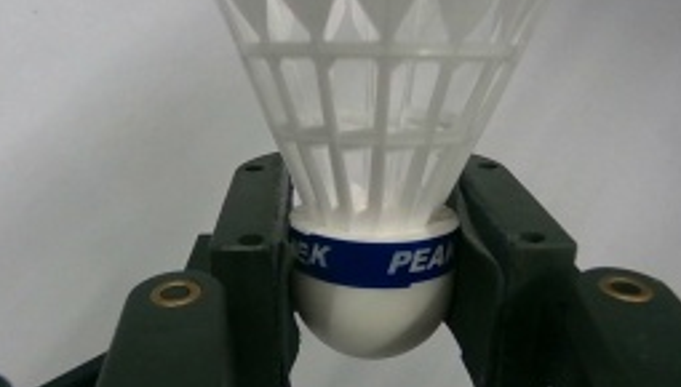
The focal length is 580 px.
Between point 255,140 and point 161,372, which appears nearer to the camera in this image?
point 161,372

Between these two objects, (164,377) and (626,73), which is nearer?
(164,377)

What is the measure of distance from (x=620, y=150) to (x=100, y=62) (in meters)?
0.178

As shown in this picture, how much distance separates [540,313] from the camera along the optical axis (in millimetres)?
81

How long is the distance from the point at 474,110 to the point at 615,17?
19.7cm

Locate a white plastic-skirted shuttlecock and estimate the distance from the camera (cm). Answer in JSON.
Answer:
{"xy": [375, 145], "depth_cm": 7.8}

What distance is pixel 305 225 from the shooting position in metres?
0.088

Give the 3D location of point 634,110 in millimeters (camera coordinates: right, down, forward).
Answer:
(109, -31, 220)

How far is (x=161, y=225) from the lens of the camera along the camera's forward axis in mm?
159

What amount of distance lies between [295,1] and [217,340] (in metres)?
0.040

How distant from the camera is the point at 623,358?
6.3 cm

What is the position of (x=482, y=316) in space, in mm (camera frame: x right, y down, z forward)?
(21, 18, 85)

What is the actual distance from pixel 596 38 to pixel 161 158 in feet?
0.568

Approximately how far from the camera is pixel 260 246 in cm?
8.0

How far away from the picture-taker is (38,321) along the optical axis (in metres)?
0.141

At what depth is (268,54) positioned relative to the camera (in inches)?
2.89

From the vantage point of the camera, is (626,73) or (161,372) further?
(626,73)

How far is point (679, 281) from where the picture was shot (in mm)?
191
